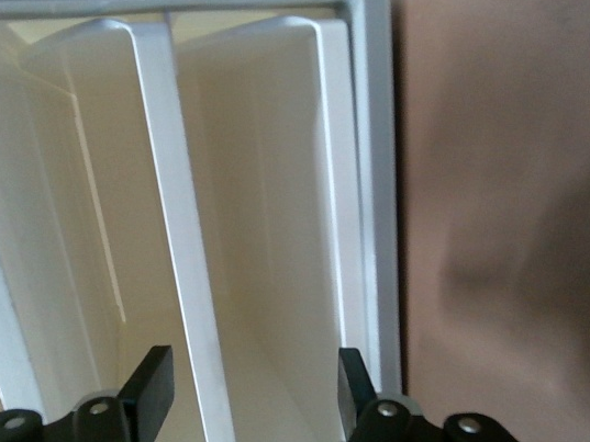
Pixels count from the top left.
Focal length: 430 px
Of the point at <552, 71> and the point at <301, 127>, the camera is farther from the point at <301, 127>.
